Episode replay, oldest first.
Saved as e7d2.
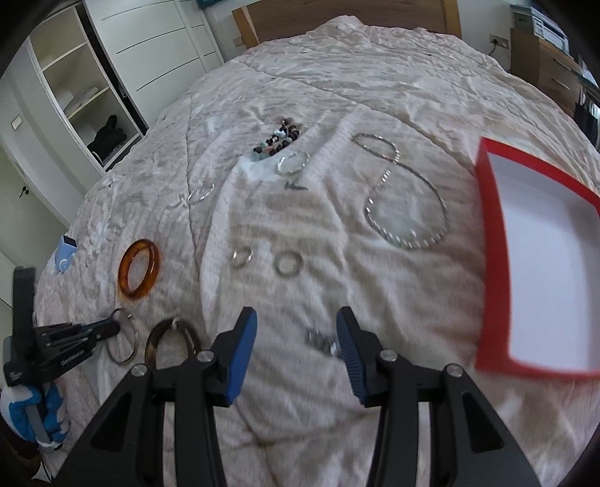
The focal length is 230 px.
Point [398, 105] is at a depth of 259 mm.
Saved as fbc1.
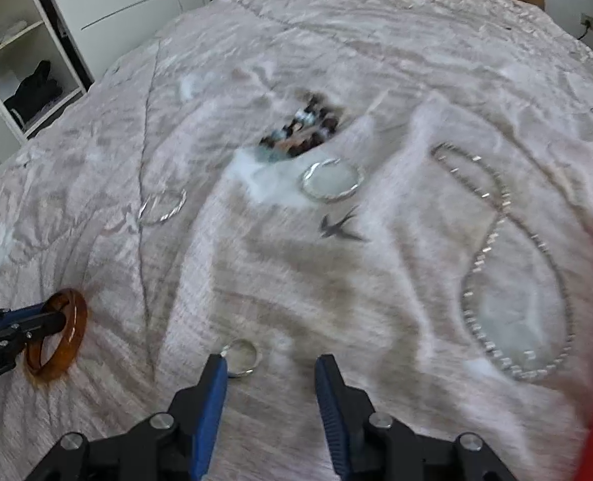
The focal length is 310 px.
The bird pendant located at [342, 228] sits 159 mm from the camera.
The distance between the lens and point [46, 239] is 207 mm.
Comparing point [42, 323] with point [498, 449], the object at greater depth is point [42, 323].
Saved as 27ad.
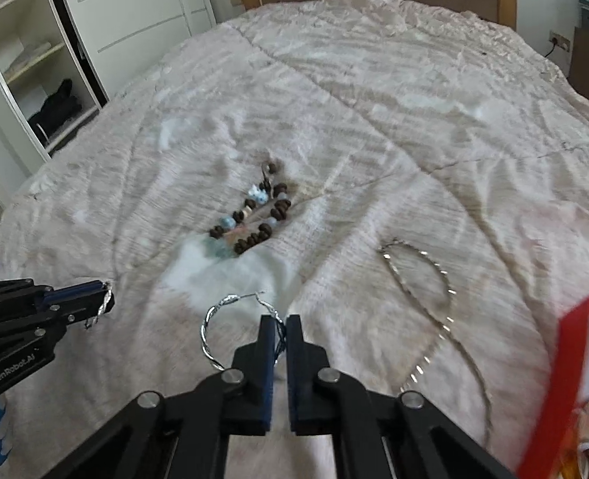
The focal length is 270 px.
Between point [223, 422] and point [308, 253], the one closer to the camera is point [223, 422].
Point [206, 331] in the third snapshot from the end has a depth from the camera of 157 mm.
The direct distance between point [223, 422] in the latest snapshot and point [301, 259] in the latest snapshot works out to 120 mm.
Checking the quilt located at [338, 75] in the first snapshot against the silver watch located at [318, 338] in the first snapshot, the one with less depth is the silver watch.
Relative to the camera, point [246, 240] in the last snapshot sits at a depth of 189 mm.
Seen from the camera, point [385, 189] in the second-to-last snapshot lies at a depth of 171 mm.
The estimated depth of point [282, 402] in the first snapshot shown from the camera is 119 mm.
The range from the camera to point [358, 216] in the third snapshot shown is 182 mm.
